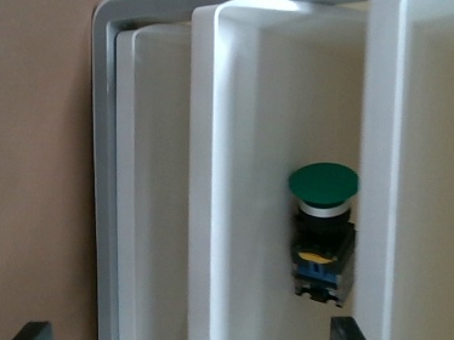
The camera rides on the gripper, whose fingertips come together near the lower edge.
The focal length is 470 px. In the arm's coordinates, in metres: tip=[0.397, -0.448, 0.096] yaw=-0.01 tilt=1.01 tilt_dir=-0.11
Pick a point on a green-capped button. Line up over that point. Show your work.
Green-capped button: at (324, 232)
Spot straight below the gripper: (11, 268)
Gap right in the picture ≈ 0.117 m
Gap up in the picture ≈ 0.000 m
Picture right, in the arm's axes = (cos(yaw), sin(yaw)) = (cos(-0.01), sin(-0.01)) = (1.000, -0.010)
Picture up, in the arm's axes = (-sin(yaw), cos(yaw)) = (0.010, 1.000)
Move = gap right · picture right + gap up · picture up = 0.117 · (1.000, -0.010) + 0.000 · (0.010, 1.000) = (0.117, -0.001) m
Target = tip + move = (0.397, -0.448) + (0.117, -0.001) = (0.514, -0.449) m
Length of the move = √(0.117² + (-0.001)²) = 0.117 m
Lined up already (within 0.02 m)? 0.117 ≥ 0.02, so no
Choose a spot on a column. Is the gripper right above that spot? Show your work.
Column: at (154, 220)
Spot straight below the gripper: (11, 268)
Gap right in the picture ≈ 0.065 m
Gap up in the picture ≈ 0.011 m
Picture right, in the arm's axes = (cos(yaw), sin(yaw)) = (cos(-0.01), sin(-0.01)) = (1.000, -0.010)
Picture up, in the arm's axes = (-sin(yaw), cos(yaw)) = (0.010, 1.000)
Move = gap right · picture right + gap up · picture up = 0.065 · (1.000, -0.010) + 0.011 · (0.010, 1.000) = (0.065, 0.010) m
Target = tip + move = (0.397, -0.448) + (0.065, 0.010) = (0.462, -0.438) m
Length of the move = √(0.065² + 0.010²) = 0.066 m
Lined up (within 0.02 m)? 0.066 ≥ 0.02, so no
